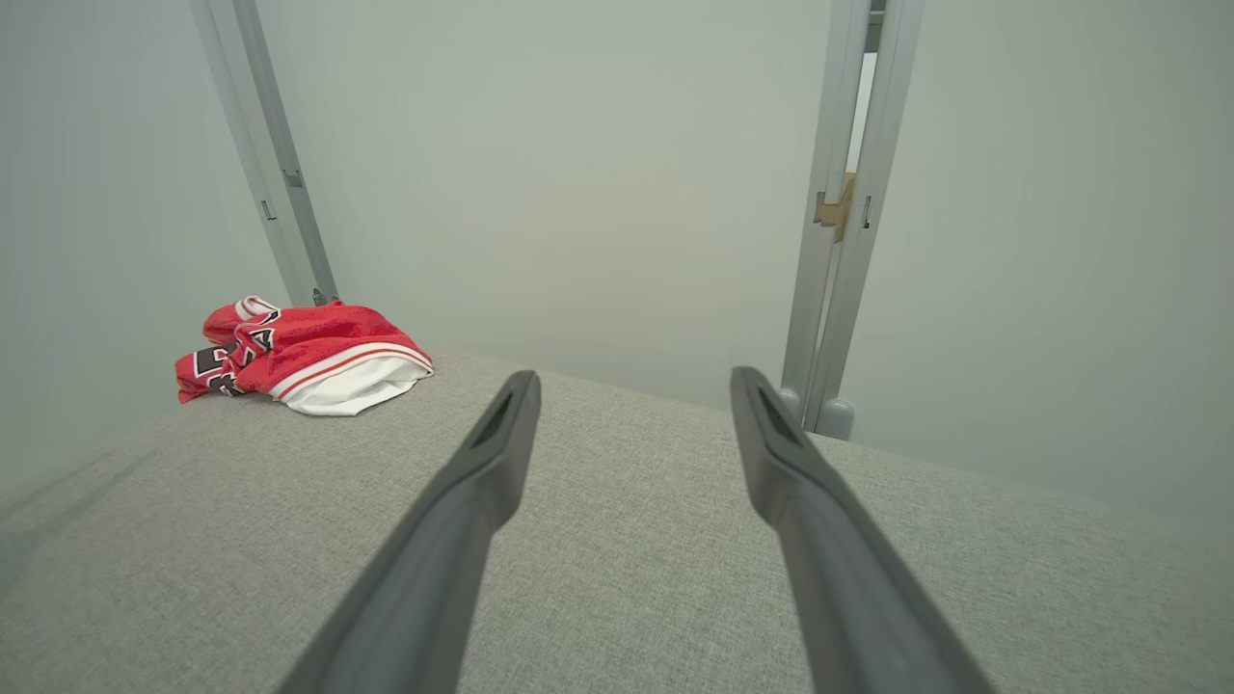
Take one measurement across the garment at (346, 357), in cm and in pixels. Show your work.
Actual size: about 24.4 cm
Endpoints: (193, 352), (432, 361)
Apparent size = sqrt((432 - 193)^2 + (361 - 352)^2) = 239 px
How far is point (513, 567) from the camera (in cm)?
25.3
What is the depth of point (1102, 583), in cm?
23.7
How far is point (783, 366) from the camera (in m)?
0.644
